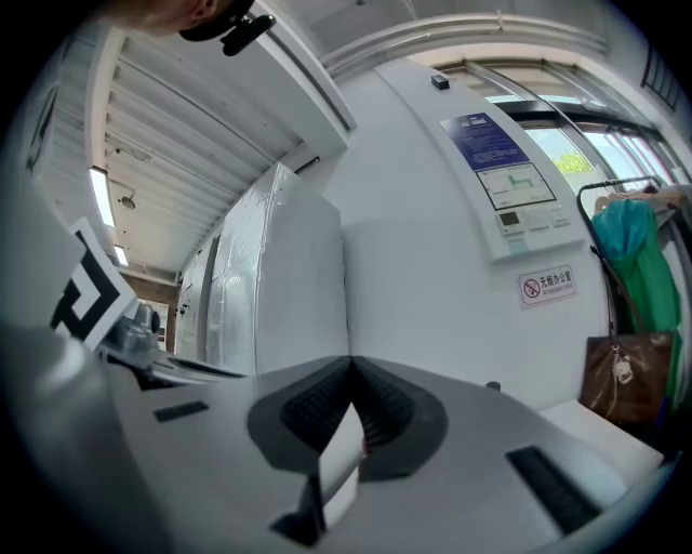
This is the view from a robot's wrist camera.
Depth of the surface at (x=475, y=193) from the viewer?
Somewhere near 19.8in.

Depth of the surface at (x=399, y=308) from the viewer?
Somewhere near 23.0in.

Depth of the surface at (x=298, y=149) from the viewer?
Somewhere near 46.5in.

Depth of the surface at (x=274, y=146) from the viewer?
Somewhere near 46.3in.

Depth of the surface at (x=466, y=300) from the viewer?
Somewhere near 18.8in.

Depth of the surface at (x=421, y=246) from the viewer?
Somewhere near 23.8in.

